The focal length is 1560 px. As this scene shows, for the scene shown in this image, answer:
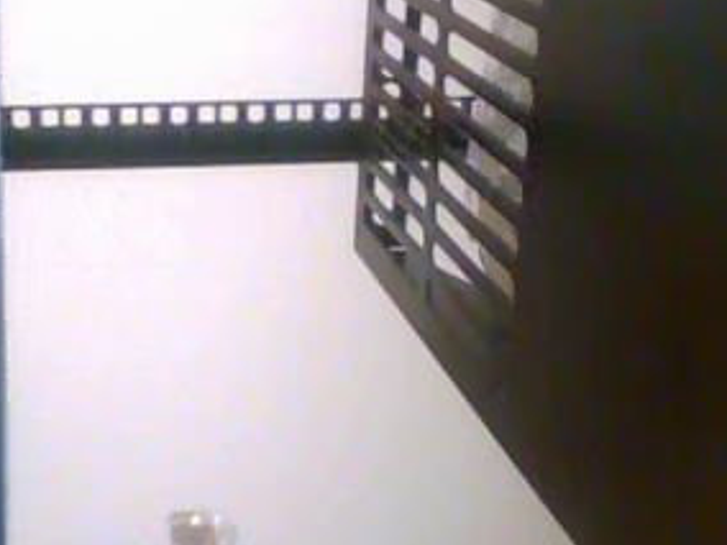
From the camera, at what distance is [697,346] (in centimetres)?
34.8

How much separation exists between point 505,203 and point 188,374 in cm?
317.1

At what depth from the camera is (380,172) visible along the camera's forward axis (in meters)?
0.628

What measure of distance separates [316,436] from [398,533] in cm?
36.5

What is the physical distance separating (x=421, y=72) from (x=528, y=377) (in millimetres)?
149

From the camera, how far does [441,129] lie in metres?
0.537

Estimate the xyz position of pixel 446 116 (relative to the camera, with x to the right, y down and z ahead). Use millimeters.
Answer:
(28, -52, 533)

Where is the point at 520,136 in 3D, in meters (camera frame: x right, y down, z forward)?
(0.045, -0.039, 0.459)

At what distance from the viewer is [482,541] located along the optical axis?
4.046 m

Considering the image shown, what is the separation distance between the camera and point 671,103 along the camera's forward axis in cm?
35.8

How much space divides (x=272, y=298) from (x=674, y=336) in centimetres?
328.9

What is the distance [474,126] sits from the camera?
1.643ft

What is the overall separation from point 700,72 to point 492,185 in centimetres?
14.4

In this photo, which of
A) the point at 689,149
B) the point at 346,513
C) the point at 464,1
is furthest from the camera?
the point at 346,513

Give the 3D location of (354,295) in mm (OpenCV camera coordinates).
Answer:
(-21, 54, 3696)

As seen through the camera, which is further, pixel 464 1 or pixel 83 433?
pixel 83 433

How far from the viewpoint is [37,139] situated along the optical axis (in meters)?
0.928

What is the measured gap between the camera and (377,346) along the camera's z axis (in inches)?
148.26

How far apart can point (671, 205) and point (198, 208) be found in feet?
10.191

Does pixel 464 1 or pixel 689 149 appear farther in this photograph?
pixel 464 1

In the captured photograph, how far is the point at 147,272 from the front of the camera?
331.3 cm

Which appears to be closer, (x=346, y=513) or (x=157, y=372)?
(x=157, y=372)

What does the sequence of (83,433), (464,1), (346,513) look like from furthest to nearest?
(346,513) → (83,433) → (464,1)
